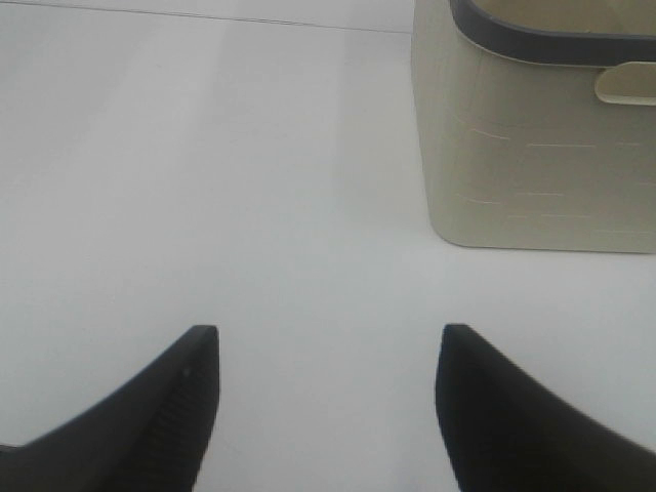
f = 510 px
Is the spot at (473,342) nearer the camera than the spot at (289,255) is? (yes/no)
Answer: Yes.
Is the spot at (319,26) nearer the camera than the spot at (37,84) is? (yes/no)
Answer: No.
Is the spot at (316,60) nearer the camera than the spot at (120,358) is? (yes/no)
Answer: No.
What's the depth to the spot at (229,446)?
Answer: 352 millimeters.
If you measured straight from the spot at (37,84) to the spot at (473,342) with a ruler, what would you get?
Answer: 640 millimeters.
